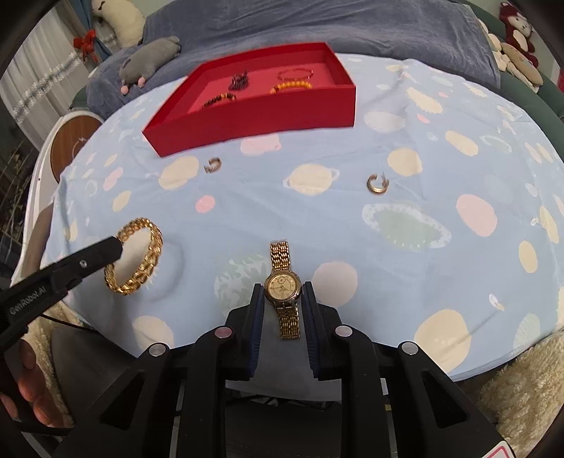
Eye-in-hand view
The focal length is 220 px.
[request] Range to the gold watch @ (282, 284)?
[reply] Approximately 124 mm.
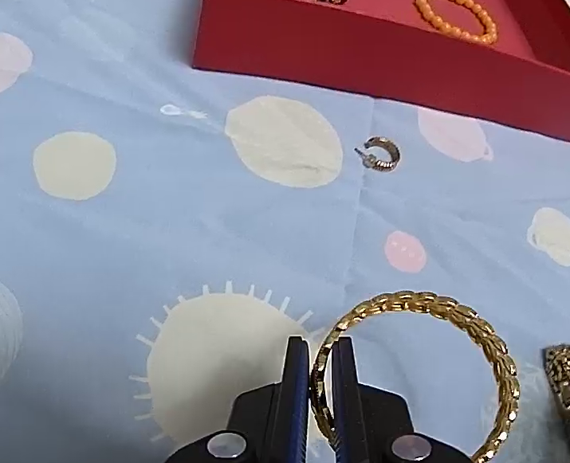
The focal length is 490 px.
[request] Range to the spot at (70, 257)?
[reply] Approximately 162 mm.
